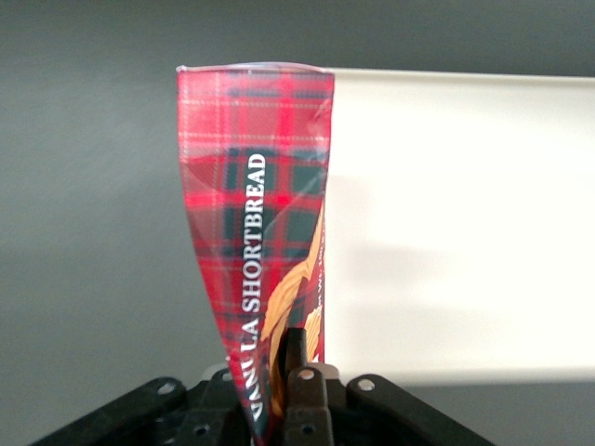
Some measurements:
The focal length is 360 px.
Can you tell how far the red cookie box @ <256, 214> is from the camera? Report lengths in cm.
approx. 9.7 cm
Can you tell how far the spot at pixel <466, 98> is from the camera? Report lengths in cm.
approx. 31.7 cm
Can you tell how far the tray @ <456, 224> is from the camera? Report lengths in cm.
approx. 32.7 cm
Can you tell how far the spot at pixel <516, 418> is from the camera? Report lengths in cm.
approx. 34.7 cm
